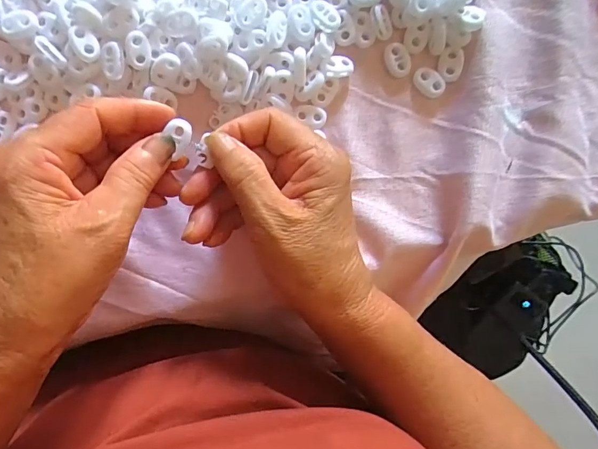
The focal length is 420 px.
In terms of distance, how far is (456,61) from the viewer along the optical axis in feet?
0.929

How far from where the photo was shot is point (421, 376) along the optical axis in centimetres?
24.7

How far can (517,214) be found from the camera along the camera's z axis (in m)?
0.297

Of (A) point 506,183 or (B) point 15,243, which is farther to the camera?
(A) point 506,183

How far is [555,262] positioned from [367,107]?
0.454 m

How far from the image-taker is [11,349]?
0.176m

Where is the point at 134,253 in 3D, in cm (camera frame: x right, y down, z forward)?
(-11.1, 1.9, 27.7)

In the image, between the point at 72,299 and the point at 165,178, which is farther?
the point at 165,178

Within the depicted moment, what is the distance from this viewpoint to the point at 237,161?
0.705 feet

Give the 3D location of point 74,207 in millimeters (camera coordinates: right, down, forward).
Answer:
(-102, -8, 186)

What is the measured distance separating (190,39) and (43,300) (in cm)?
17.6

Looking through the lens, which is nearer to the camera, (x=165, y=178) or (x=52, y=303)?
(x=52, y=303)

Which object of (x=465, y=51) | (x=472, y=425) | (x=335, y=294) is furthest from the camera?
(x=465, y=51)

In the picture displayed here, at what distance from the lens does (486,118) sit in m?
0.280

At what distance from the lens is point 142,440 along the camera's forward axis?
211mm

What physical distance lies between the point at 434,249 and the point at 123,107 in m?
0.216

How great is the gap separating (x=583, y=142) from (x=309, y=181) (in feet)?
0.651

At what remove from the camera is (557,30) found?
288 millimetres

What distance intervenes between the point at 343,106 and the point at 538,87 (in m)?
0.128

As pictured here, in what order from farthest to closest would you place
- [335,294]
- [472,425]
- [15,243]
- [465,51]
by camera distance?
[465,51] → [472,425] → [335,294] → [15,243]

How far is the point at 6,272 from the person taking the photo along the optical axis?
17.2 centimetres

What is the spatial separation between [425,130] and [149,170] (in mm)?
184

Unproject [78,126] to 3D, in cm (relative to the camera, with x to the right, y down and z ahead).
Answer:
(-10.4, -4.6, 19.2)
